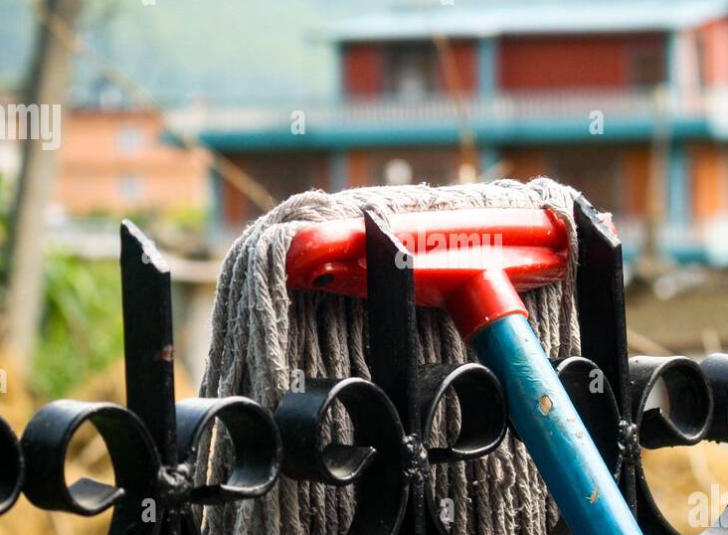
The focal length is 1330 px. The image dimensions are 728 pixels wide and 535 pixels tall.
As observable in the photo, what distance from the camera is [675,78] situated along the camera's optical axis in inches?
1274

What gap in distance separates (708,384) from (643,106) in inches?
1184

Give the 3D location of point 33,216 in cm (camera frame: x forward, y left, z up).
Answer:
(799, 195, 30)

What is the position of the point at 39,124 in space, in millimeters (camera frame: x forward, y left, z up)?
(7605, 1815, 798)

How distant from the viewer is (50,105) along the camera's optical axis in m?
7.90

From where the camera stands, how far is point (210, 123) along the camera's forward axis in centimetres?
3214

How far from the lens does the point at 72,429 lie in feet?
3.82

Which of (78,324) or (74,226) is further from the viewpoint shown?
(74,226)

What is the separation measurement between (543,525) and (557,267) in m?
0.31

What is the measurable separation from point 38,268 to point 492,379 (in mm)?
6892

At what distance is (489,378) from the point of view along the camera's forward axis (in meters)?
1.38

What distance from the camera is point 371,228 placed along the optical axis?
4.41 ft

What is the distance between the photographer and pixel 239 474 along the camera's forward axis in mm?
1282

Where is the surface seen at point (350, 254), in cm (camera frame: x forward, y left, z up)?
(140, 1, 1)

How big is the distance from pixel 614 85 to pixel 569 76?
1.15 meters

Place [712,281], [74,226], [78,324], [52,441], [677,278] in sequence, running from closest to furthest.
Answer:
[52,441]
[78,324]
[677,278]
[712,281]
[74,226]

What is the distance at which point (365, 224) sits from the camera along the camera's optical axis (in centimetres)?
137

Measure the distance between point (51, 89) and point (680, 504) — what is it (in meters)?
4.60

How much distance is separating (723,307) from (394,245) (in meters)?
19.3

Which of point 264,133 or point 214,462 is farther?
point 264,133

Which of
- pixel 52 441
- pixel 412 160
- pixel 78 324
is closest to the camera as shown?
pixel 52 441

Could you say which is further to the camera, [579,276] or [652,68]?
[652,68]

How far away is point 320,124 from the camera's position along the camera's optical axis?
105 feet
